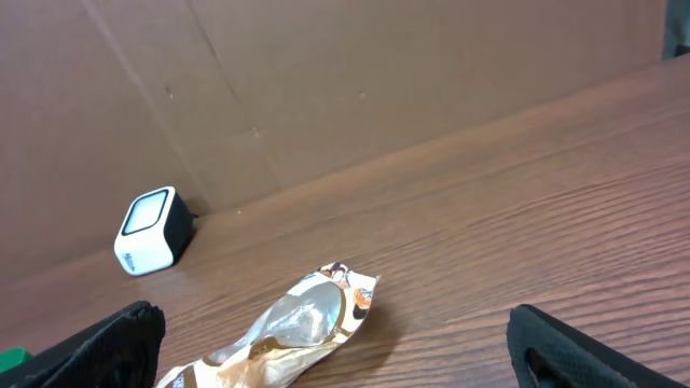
**Question:** Is the bag at pixel (302, 317) left or right of the gripper, and by how much, in inches? Format: JSON Use signs: + is right.
**Answer:** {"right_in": -1.3}

**Question:** How far must you still advance to be level with the bag at pixel (302, 317), in inches? Format: JSON
**Answer:** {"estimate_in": 5.4}

